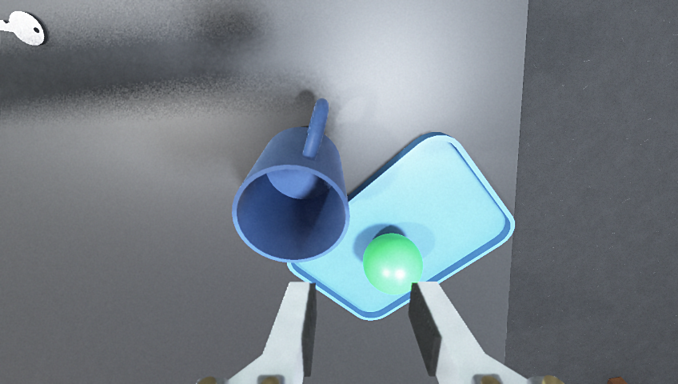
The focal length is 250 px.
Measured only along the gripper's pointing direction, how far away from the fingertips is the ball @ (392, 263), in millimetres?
135

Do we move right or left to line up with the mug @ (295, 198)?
left

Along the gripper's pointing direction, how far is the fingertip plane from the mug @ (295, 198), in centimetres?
17.7

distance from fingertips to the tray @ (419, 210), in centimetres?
21.1

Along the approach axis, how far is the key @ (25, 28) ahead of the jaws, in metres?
0.142

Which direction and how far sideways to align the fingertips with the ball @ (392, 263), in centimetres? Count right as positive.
4.5

